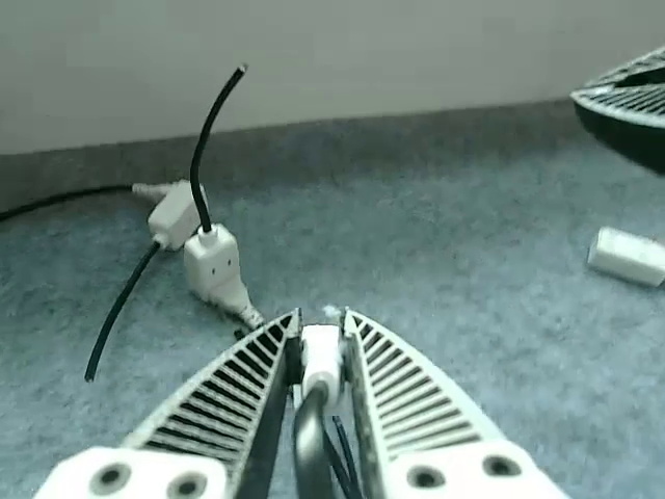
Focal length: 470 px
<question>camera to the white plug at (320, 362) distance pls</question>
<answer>0.120 meters</answer>
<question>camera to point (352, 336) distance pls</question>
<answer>0.123 meters</answer>
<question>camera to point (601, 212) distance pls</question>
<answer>0.410 meters</answer>
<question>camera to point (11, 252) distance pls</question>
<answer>0.348 meters</answer>
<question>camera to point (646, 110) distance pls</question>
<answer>0.141 meters</answer>
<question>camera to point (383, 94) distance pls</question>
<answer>0.489 meters</answer>
